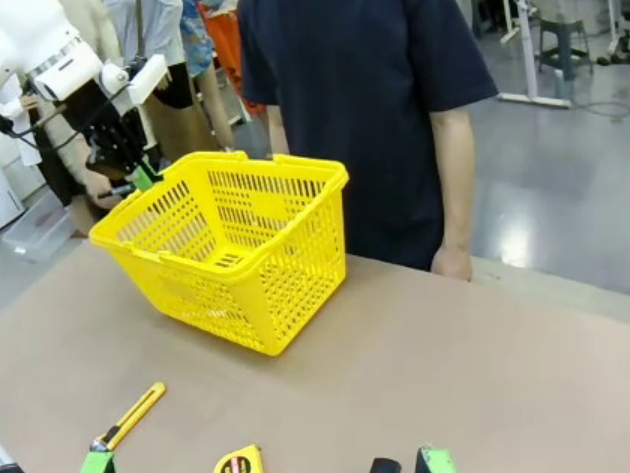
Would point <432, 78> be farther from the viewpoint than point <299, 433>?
yep
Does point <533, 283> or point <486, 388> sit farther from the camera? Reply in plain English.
My answer is point <533, 283>.
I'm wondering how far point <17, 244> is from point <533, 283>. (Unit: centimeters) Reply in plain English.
It's about 311.2cm.
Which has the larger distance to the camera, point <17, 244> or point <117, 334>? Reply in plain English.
Point <17, 244> is the farther one.
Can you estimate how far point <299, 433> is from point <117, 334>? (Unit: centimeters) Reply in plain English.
~41.6cm
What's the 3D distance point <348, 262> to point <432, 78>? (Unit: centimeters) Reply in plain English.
Somewhere around 32.2cm.
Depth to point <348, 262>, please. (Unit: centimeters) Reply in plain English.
Around 88.8cm.
